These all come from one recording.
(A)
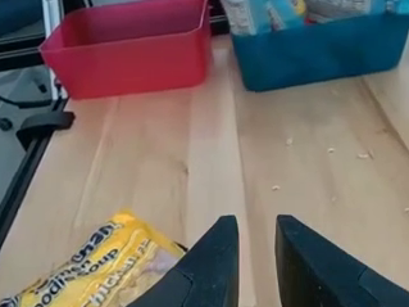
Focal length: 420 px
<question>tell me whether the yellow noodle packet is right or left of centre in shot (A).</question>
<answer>Left</answer>
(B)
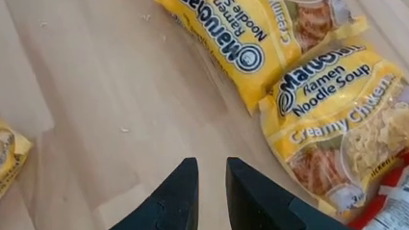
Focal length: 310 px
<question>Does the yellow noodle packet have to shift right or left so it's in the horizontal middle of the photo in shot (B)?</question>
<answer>Left</answer>
